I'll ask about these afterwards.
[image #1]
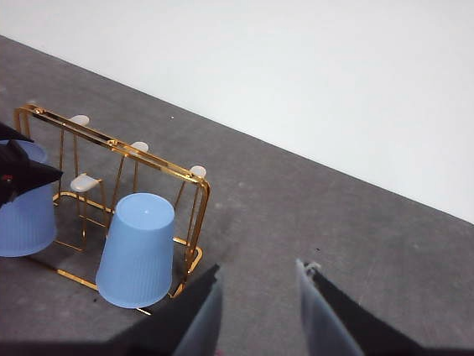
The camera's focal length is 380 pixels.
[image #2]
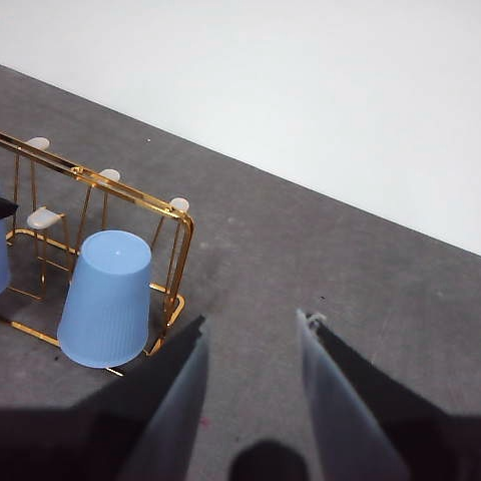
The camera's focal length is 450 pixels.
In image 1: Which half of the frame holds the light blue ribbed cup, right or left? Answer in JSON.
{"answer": "left"}

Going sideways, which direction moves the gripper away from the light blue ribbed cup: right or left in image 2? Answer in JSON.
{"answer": "right"}

